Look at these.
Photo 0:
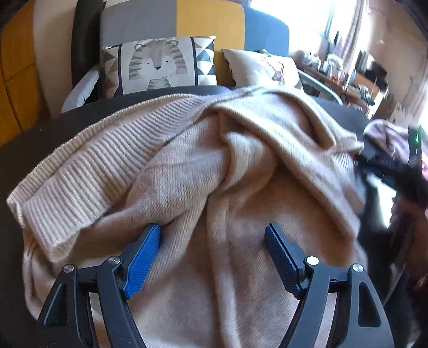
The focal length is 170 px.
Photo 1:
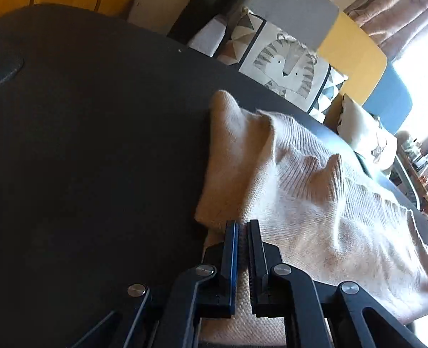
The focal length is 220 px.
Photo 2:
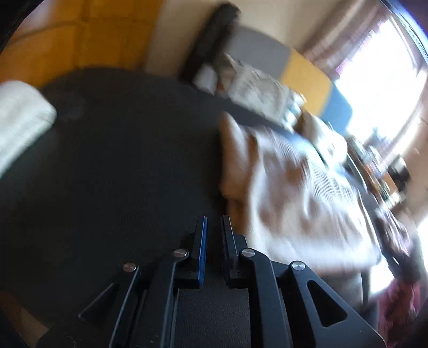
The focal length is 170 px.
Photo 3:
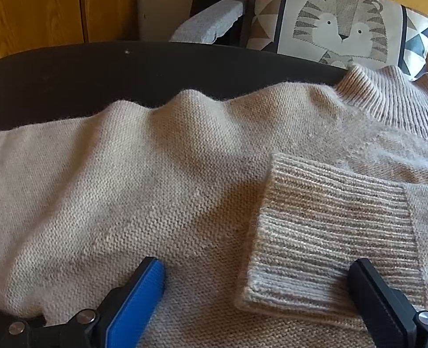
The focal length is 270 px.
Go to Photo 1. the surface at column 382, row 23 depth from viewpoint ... 66.3 centimetres.
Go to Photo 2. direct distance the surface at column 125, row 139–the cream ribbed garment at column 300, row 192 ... 25.5 centimetres.
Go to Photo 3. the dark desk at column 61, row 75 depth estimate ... 27.2 centimetres.
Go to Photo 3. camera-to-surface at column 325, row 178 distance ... 13.0 centimetres.
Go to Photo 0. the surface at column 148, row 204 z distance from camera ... 10.8 centimetres.
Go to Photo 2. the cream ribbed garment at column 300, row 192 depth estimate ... 20.5 centimetres.
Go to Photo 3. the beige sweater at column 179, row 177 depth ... 14.7 centimetres.
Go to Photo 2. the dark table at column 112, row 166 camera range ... 16.8 centimetres.
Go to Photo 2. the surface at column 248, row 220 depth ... 15.3 centimetres.
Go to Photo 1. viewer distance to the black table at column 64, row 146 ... 14.7 centimetres.
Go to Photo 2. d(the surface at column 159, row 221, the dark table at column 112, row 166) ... 8.8 centimetres.
